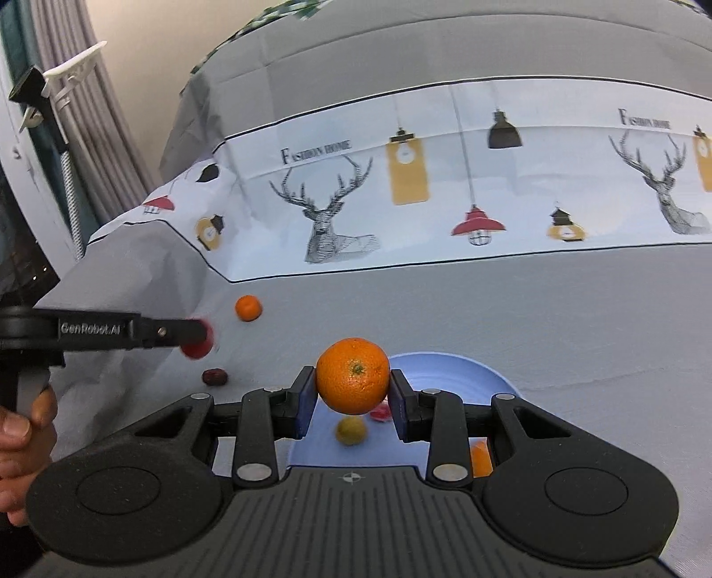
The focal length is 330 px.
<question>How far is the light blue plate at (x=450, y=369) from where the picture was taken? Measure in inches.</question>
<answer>about 11.3 in</answer>
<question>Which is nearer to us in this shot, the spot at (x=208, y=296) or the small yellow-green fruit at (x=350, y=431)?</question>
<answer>the small yellow-green fruit at (x=350, y=431)</answer>
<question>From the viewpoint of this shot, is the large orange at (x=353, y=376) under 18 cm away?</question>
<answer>yes</answer>
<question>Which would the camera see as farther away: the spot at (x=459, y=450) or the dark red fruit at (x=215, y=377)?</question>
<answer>the dark red fruit at (x=215, y=377)</answer>
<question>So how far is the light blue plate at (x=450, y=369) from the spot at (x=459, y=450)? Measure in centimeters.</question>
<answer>about 23.2 cm</answer>
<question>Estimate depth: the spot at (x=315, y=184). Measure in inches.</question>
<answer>about 22.2 in</answer>
